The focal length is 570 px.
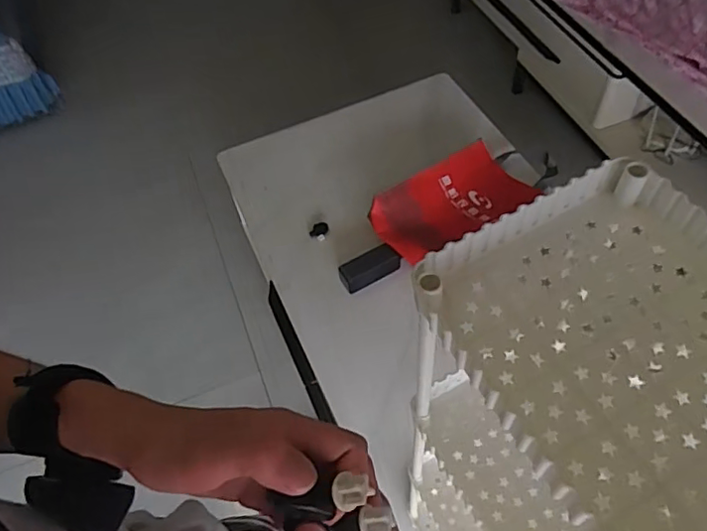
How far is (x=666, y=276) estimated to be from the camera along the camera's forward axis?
390 millimetres

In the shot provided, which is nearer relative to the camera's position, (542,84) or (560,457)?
(560,457)

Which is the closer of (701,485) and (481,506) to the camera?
(701,485)

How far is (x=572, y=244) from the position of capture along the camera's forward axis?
0.410 m

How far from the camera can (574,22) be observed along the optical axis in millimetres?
1801

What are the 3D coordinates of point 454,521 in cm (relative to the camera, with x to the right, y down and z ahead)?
(13.3, 33.4, 73.7)

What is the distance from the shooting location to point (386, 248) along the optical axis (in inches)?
48.54

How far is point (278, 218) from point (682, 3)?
1292mm

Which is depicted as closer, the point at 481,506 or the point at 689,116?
the point at 481,506

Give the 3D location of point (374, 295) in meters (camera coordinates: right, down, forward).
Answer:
(0.049, 0.067, 1.278)

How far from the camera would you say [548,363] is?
36.1 cm

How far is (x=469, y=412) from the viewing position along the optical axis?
0.586 m

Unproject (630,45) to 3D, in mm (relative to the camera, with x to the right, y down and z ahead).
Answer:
(833, -660, 1686)

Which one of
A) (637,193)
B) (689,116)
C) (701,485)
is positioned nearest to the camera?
(701,485)

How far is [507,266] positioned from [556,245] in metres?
0.042

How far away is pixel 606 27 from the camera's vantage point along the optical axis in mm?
1729

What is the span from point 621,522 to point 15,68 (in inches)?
99.50

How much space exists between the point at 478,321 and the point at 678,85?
161.2 cm

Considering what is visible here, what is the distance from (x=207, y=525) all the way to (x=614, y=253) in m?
0.426

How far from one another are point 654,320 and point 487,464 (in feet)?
0.844

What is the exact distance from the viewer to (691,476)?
31.7 centimetres

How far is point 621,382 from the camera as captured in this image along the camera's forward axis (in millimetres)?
350

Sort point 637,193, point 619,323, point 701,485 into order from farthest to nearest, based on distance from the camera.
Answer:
point 637,193, point 619,323, point 701,485
